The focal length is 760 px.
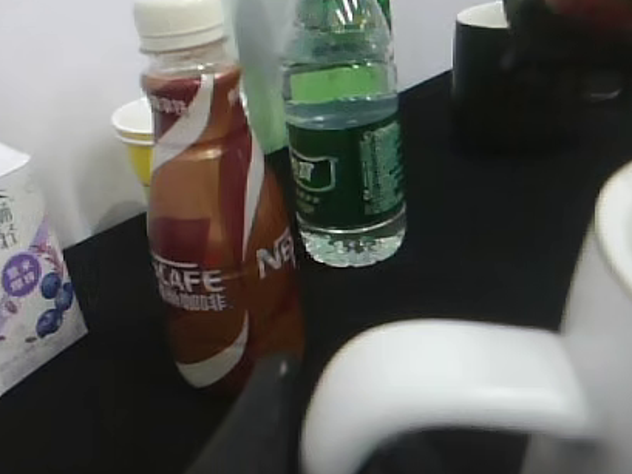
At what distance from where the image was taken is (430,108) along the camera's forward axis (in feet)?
1.987

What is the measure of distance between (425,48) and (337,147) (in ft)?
1.116

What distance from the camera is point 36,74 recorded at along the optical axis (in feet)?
1.392

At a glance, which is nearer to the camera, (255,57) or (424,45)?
(255,57)

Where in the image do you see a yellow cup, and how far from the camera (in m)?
[132, 130], 0.386 m

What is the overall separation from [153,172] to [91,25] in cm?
19.6

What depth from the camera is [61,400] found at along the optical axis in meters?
0.323

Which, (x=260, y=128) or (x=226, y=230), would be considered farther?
(x=260, y=128)

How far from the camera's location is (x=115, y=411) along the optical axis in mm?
313

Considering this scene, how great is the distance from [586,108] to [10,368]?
1.279ft

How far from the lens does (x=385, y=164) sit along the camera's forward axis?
1.237ft

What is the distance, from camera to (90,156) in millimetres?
460

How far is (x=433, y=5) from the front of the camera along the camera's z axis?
66.8cm

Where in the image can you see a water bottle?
[340, 98]

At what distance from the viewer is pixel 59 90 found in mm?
436

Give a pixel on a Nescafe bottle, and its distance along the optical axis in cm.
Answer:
[215,206], 27.9 cm

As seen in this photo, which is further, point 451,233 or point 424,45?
point 424,45

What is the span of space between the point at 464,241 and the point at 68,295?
20.3 centimetres

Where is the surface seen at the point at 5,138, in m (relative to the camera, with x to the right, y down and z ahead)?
(-0.172, -0.055, 0.418)

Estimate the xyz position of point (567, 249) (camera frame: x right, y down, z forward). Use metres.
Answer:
(0.126, 0.006, 0.386)
